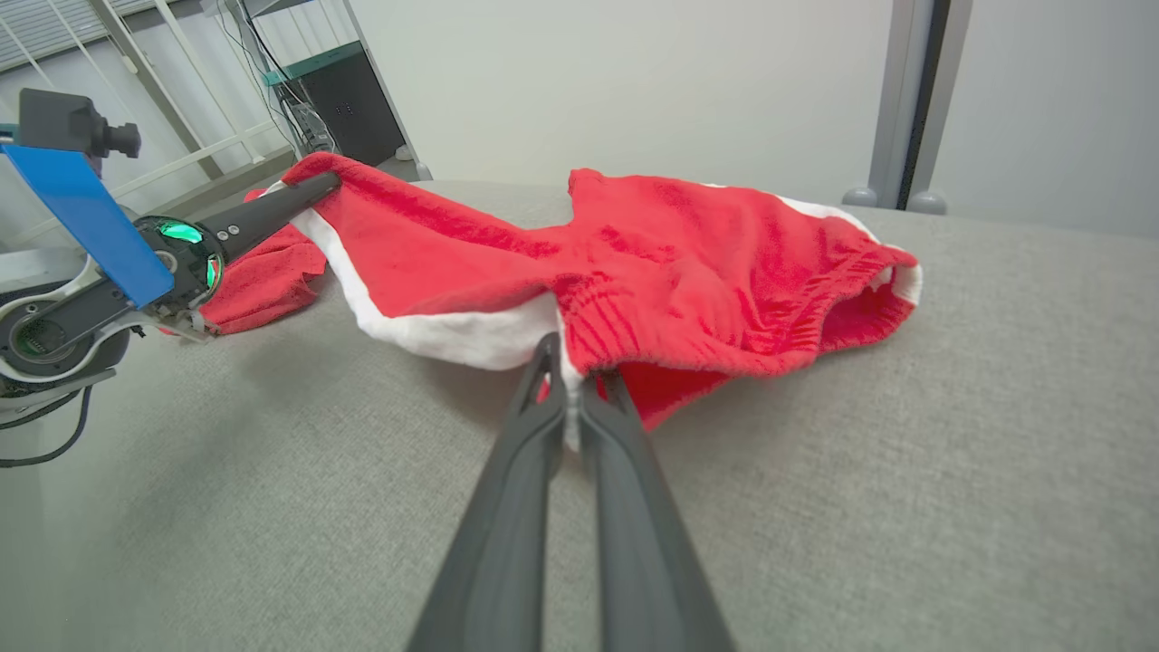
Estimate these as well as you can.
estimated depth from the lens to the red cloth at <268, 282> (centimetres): 36.3
